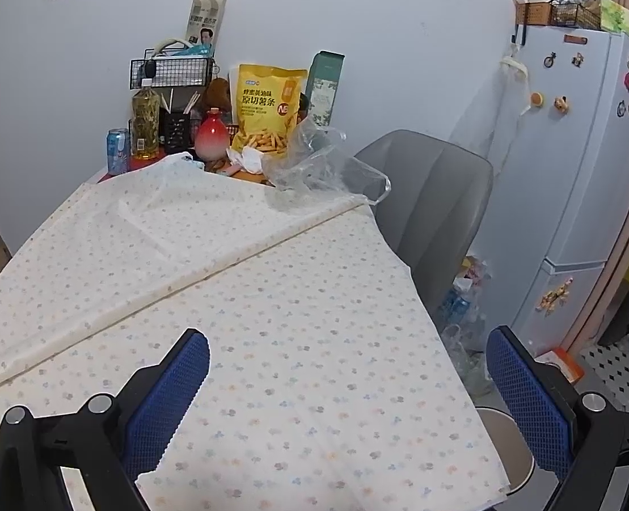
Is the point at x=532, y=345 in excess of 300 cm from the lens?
no
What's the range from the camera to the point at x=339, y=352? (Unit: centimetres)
41.1 cm
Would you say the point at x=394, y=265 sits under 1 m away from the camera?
yes
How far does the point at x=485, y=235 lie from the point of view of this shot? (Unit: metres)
1.381 m
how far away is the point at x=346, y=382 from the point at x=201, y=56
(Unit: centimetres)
98.7 cm
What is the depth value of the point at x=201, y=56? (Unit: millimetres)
898 mm
